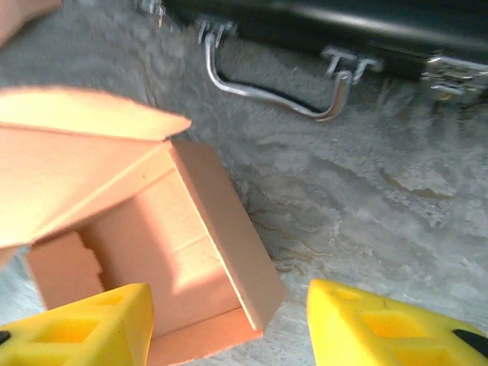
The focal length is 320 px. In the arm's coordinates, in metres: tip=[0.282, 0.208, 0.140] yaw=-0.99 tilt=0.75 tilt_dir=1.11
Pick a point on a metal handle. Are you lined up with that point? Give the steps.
Metal handle: at (270, 96)
Spot straight below the gripper: (312, 264)
Gap right in the picture ≈ -0.017 m
Gap up in the picture ≈ 0.111 m
Picture right, in the arm's axes = (cos(yaw), sin(yaw)) = (cos(-0.99), sin(-0.99)) = (0.549, -0.836)
Picture up, in the arm's axes = (-sin(yaw), cos(yaw)) = (0.836, 0.549)
Move = gap right × picture right + gap up × picture up = -0.017 × (0.549, -0.836) + 0.111 × (0.836, 0.549) = (0.083, 0.075) m
Target = tip + move = (0.282, 0.208) + (0.083, 0.075) = (0.365, 0.283) m
Distance to move = √(0.083² + 0.075²) = 0.112 m
Lined up (within 0.02 m)? 0.112 ≥ 0.02, so no
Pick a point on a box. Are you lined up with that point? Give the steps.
Box: at (185, 234)
Spot straight below the gripper: (312, 264)
Gap right in the picture ≈ -0.078 m
Gap up in the picture ≈ 0.020 m
Picture right, in the arm's axes = (cos(yaw), sin(yaw)) = (cos(-0.99), sin(-0.99)) = (0.549, -0.836)
Picture up, in the arm's axes = (-sin(yaw), cos(yaw)) = (0.836, 0.549)
Move = gap right × picture right + gap up × picture up = -0.078 × (0.549, -0.836) + 0.020 × (0.836, 0.549) = (-0.026, 0.076) m
Target = tip + move = (0.282, 0.208) + (-0.026, 0.076) = (0.256, 0.284) m
Distance to move = √((-0.026)² + 0.076²) = 0.080 m
Lined up (within 0.02 m)? 0.080 ≥ 0.02, so no
